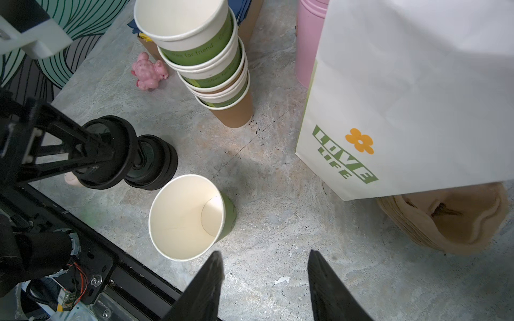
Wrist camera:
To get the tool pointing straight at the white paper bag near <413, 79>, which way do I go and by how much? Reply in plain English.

To point right at the white paper bag, I need to shift 6.8 cm to the right and 8.1 cm up.

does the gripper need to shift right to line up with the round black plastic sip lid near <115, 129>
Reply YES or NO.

NO

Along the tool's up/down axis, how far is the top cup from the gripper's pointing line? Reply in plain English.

On the wrist cam picture, the top cup is away from where the fingers aim, vertically, by 11.2 cm up.

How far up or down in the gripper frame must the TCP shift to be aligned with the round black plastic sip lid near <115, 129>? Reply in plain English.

On the wrist cam picture, the round black plastic sip lid near <115, 129> is away from where the fingers aim, vertically, by 1.7 cm up.

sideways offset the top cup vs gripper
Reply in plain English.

The left-right offset of the top cup with respect to the end effector is 6.2 cm to the left.

